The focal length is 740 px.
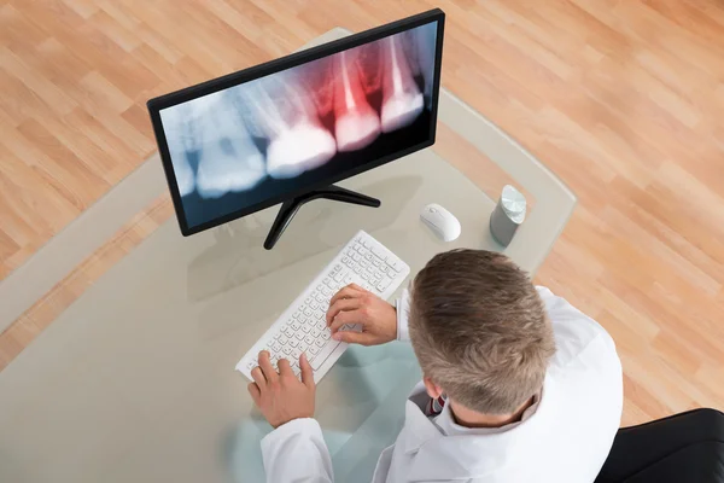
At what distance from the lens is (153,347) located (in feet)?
4.89

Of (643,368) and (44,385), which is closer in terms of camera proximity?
(44,385)

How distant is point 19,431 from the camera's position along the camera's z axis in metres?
1.39

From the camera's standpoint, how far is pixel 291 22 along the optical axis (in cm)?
284

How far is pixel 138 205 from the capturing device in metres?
1.66

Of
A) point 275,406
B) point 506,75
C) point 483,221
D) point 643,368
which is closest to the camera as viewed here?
point 275,406

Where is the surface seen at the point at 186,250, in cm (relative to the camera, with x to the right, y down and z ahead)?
(-38, 2, 161)

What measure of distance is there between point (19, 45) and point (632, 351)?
2406 millimetres

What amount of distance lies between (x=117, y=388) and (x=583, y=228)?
1665mm

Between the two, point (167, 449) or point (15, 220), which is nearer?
point (167, 449)

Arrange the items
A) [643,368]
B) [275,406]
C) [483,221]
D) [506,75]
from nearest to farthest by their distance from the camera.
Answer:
[275,406]
[483,221]
[643,368]
[506,75]

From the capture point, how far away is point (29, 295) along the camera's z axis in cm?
155

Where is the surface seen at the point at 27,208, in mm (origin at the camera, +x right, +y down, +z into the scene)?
(-1105, -110, 2430)

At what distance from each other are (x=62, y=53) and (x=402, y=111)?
5.68 feet

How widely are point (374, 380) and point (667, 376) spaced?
1.24 metres

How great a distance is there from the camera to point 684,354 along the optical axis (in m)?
2.33

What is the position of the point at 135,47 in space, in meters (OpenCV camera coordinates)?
(-0.84, -0.72, 2.74)

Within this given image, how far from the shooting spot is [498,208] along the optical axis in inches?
63.0

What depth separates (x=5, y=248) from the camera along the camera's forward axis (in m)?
2.37

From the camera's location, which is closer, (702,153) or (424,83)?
(424,83)

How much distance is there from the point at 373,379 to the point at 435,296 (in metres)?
0.47

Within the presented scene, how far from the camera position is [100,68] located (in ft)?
8.81

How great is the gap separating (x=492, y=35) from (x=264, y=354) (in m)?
1.89
